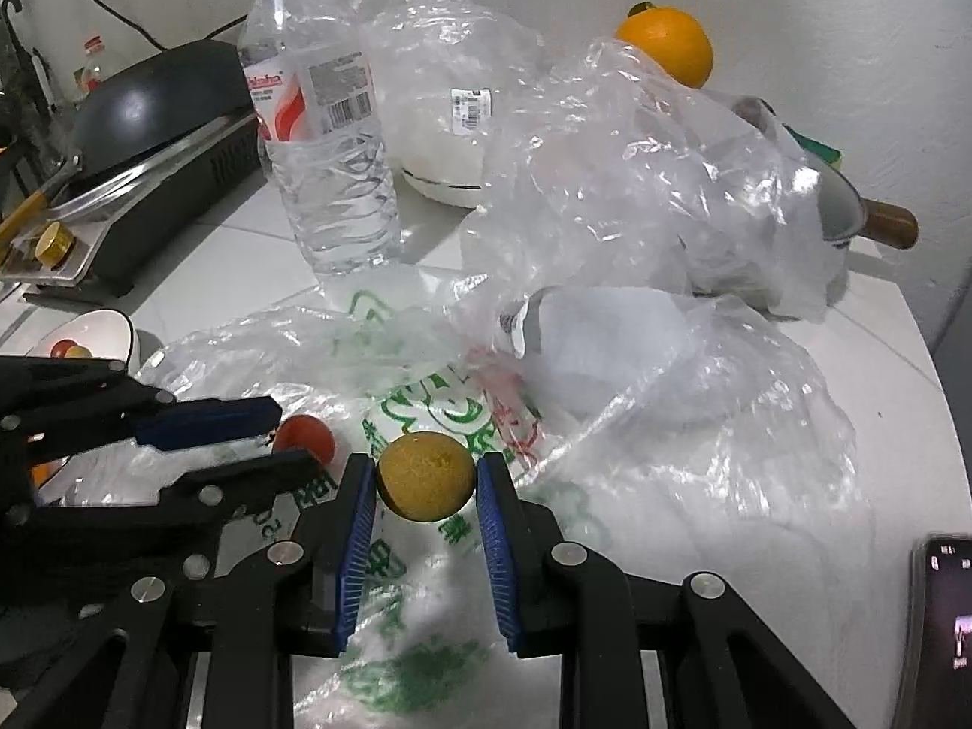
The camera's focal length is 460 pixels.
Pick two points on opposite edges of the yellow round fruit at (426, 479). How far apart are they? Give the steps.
True size ≈ 2.5 cm
Endpoints: (426, 431), (426, 523)
Size in the image = 523 − 431 = 92 px
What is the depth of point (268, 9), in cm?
18.6
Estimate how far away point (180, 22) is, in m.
0.548
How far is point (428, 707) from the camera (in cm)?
12.3
